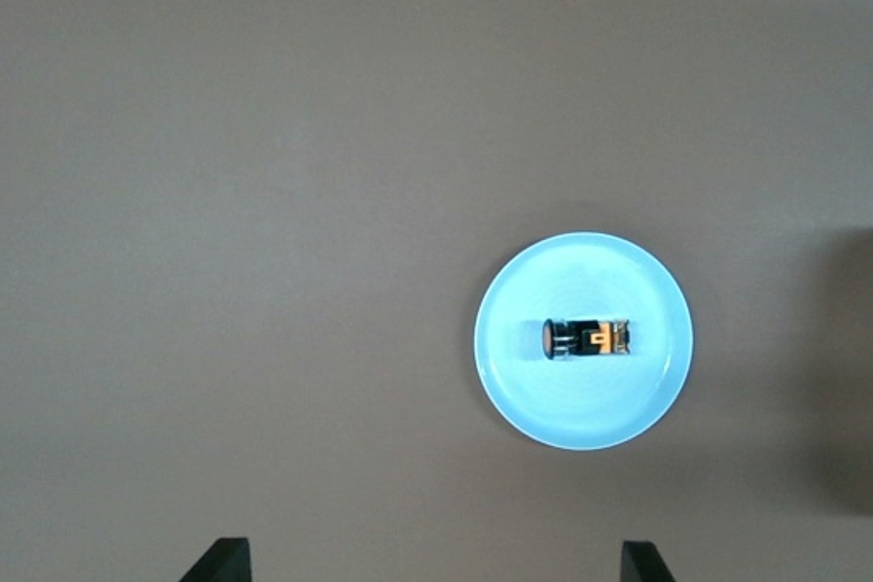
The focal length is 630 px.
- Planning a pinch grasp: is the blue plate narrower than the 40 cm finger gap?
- yes
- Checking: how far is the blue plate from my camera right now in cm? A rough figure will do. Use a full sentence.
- The blue plate has a depth from the camera of 55 cm.
